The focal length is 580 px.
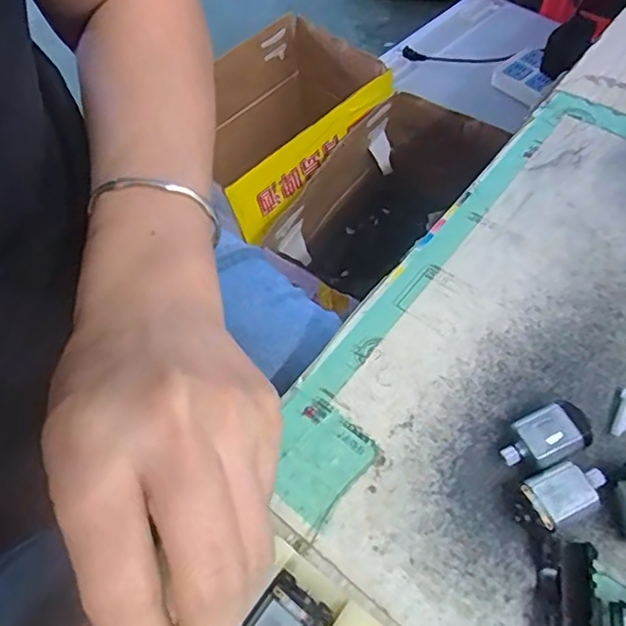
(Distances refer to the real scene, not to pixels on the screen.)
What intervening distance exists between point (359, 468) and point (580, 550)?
82 mm

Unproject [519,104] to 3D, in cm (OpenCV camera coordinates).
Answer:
(32.4, -32.8, 88.7)

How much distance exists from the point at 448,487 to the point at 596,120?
0.224m

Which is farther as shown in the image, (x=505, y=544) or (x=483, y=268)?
(x=483, y=268)

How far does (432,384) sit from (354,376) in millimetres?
33

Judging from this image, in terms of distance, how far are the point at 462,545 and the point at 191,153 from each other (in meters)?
0.191

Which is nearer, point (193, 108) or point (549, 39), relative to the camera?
point (193, 108)

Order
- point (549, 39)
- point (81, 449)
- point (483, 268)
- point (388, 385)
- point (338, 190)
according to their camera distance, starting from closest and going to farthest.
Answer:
point (81, 449)
point (388, 385)
point (483, 268)
point (338, 190)
point (549, 39)

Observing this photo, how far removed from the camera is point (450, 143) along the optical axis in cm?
75.6

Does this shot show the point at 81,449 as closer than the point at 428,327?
Yes

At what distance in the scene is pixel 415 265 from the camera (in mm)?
279

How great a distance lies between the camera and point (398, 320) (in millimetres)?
265

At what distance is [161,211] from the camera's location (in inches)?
8.48

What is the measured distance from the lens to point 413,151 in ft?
2.628

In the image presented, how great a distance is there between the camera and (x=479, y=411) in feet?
0.791

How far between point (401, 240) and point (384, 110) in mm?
189

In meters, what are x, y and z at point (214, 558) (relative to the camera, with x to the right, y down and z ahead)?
(-0.022, 0.055, 0.133)

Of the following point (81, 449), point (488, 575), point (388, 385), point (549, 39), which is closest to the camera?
point (81, 449)

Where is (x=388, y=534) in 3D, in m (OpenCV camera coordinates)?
(0.028, 0.082, 0.221)

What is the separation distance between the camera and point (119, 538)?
0.134 meters

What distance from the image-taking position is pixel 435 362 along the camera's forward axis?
0.252 metres

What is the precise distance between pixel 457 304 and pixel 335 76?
0.704 m

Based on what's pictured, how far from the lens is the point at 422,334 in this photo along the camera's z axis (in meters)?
0.259
